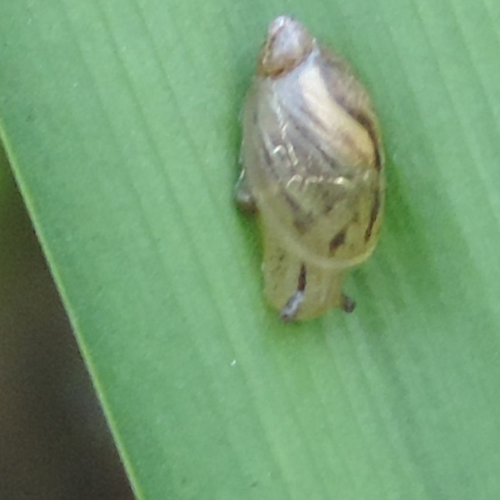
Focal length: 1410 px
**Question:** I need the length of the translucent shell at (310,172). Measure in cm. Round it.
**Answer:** The overall length of the translucent shell at (310,172) works out to 1cm.

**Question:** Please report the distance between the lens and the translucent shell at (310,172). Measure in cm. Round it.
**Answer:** From the viewpoint of this photo, the translucent shell at (310,172) is 5cm away.

